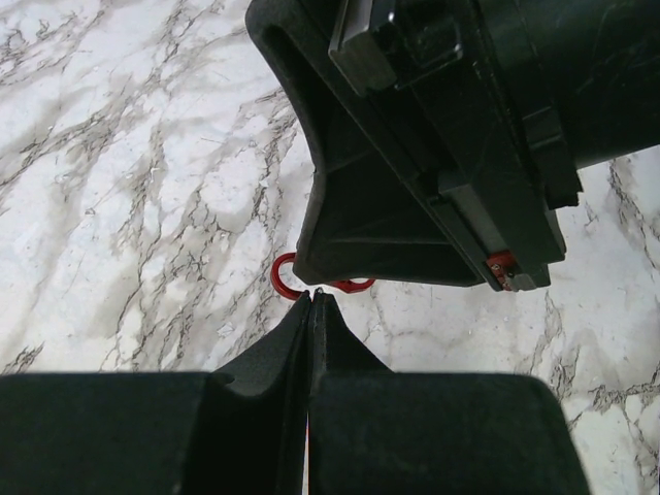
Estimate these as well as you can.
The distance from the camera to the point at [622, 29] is 0.066 metres.
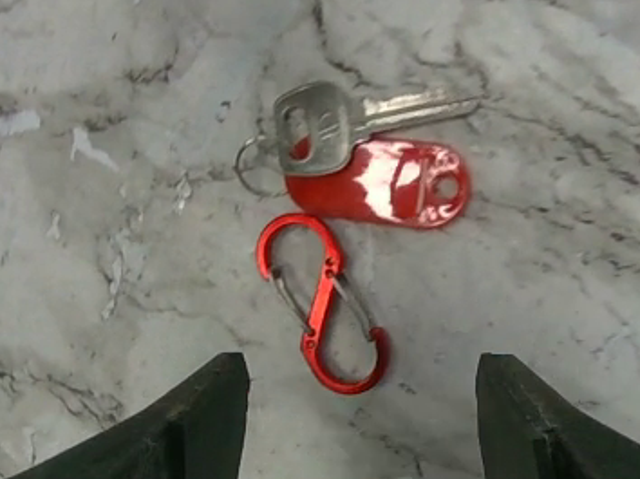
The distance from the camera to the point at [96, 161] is 0.212 metres.
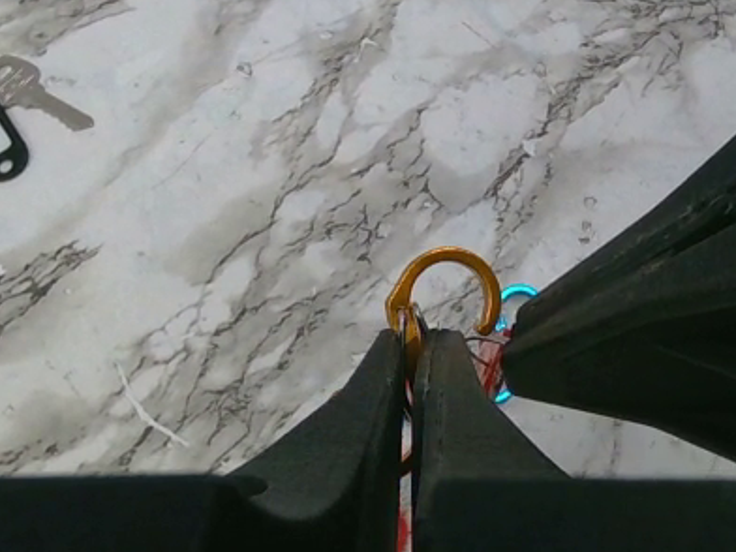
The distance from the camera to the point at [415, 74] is 0.339 metres.
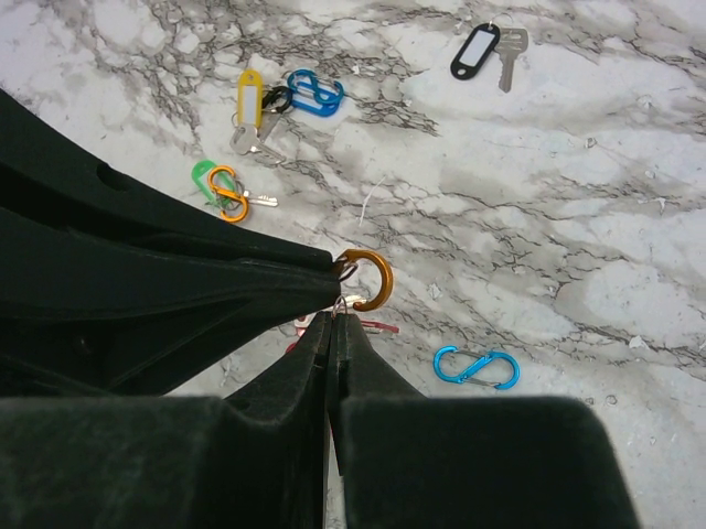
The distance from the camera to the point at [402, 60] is 0.341 metres.
